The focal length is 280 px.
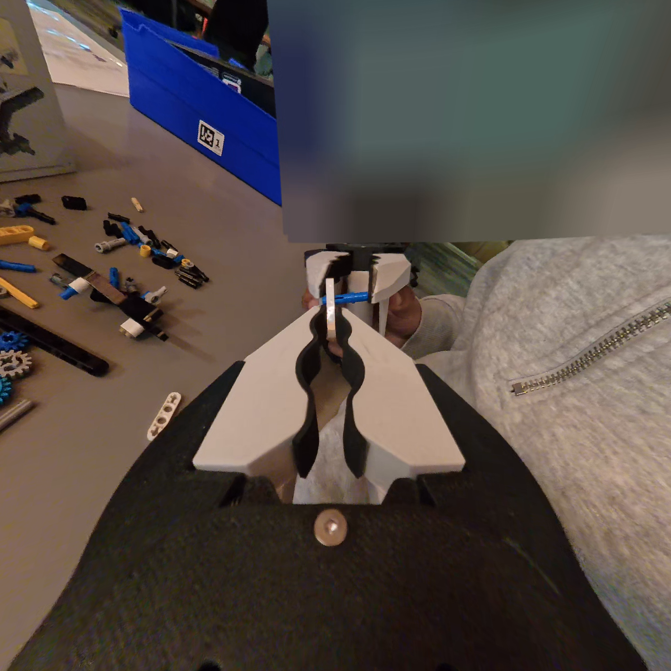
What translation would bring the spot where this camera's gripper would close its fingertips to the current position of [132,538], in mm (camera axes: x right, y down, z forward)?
(-37, 52, -101)

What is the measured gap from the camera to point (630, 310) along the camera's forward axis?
125 mm

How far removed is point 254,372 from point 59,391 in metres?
0.145

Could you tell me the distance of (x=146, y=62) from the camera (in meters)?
0.379

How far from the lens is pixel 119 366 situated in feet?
0.593

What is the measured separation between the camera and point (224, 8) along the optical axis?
5.445 feet

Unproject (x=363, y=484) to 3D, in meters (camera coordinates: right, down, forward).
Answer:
(0.018, 0.097, 0.184)

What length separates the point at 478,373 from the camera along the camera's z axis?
18.4 cm

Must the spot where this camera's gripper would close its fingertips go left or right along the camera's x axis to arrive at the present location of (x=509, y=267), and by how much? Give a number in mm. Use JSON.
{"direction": "right", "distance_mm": 125}

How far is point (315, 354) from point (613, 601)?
5.03 inches

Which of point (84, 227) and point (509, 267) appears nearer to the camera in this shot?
point (509, 267)

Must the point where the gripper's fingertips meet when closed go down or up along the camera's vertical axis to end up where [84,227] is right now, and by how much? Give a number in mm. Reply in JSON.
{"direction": "up", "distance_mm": 76}

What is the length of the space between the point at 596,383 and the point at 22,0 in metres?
0.442

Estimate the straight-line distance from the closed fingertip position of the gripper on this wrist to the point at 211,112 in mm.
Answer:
421

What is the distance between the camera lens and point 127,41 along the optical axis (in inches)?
14.63

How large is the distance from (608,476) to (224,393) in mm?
138

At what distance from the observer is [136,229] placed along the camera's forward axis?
0.259 meters

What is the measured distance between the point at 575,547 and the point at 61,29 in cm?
89.0

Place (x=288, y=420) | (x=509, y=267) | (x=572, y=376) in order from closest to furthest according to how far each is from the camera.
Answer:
(x=288, y=420)
(x=572, y=376)
(x=509, y=267)

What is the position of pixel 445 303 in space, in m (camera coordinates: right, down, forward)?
(0.120, -0.034, 0.307)

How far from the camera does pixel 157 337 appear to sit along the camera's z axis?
0.611 feet

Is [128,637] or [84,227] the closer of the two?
[128,637]

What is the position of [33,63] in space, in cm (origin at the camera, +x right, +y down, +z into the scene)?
(-23.6, -21.2, 22.0)

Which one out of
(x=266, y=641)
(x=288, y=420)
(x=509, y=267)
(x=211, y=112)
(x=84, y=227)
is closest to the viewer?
(x=266, y=641)

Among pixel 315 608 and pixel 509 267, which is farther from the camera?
pixel 509 267

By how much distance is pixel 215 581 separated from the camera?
0.143ft

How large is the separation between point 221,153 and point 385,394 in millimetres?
490
